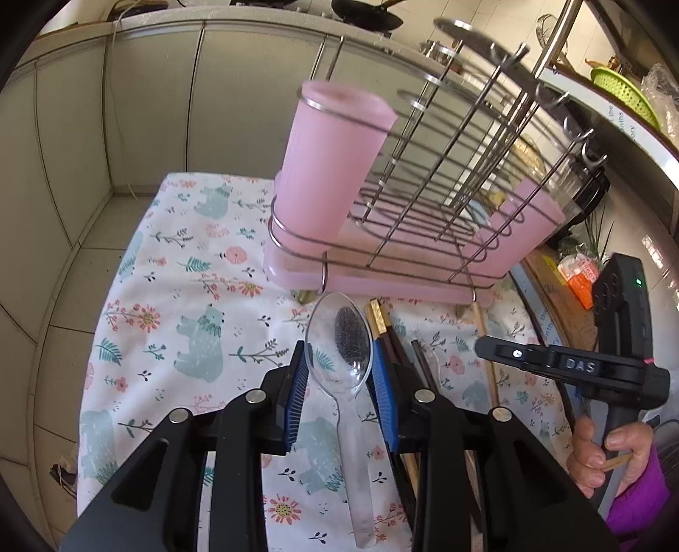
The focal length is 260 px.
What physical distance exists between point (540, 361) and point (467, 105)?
1.06 meters

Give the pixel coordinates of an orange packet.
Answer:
[582, 276]

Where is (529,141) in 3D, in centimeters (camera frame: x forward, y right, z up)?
(41.0, 42.4, 31.1)

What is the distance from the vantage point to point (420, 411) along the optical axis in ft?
0.24

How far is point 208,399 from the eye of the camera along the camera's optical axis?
150 millimetres

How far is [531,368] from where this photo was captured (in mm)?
143

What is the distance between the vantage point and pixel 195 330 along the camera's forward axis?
7.04 inches

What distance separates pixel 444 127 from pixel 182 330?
1087mm

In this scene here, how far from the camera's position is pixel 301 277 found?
20.8cm

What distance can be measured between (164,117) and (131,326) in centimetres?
88.1

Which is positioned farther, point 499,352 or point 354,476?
point 499,352

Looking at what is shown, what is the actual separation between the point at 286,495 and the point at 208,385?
93 millimetres

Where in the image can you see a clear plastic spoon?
(339, 364)

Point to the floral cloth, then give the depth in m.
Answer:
(169, 322), 0.174 m

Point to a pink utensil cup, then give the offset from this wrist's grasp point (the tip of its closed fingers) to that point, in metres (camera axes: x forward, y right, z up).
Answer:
(335, 161), offset (0.013, -0.003, 0.105)

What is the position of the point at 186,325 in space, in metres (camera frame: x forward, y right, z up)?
(0.178, -0.121, -0.035)

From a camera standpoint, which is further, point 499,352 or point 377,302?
point 377,302

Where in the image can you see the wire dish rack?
(446, 191)

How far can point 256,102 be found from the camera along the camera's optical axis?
27.12 inches

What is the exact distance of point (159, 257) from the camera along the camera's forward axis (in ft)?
0.65

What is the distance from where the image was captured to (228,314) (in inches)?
7.80

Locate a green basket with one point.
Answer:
[624,93]

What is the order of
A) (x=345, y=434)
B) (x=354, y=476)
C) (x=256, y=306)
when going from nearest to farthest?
(x=354, y=476)
(x=345, y=434)
(x=256, y=306)
